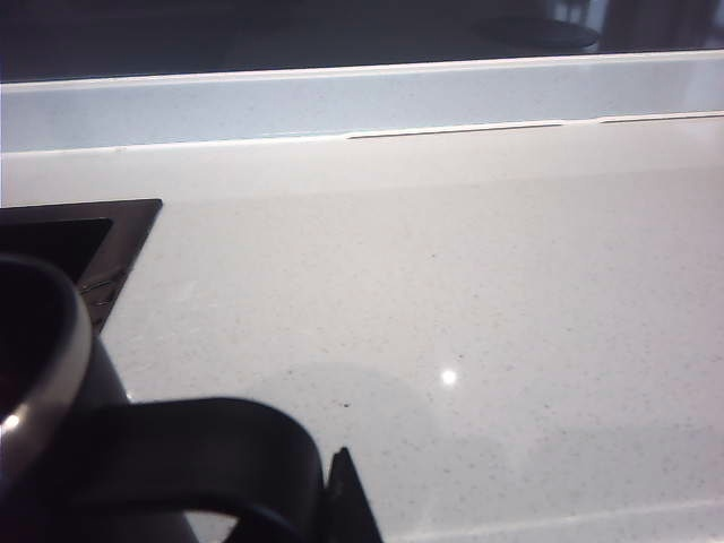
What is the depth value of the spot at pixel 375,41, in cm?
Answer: 43 cm
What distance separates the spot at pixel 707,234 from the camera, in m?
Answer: 0.32 m
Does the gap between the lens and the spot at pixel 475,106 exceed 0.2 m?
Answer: yes
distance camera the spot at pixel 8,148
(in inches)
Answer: 17 in
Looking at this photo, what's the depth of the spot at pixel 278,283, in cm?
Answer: 28 cm
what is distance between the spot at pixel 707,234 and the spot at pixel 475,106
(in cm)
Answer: 21 cm
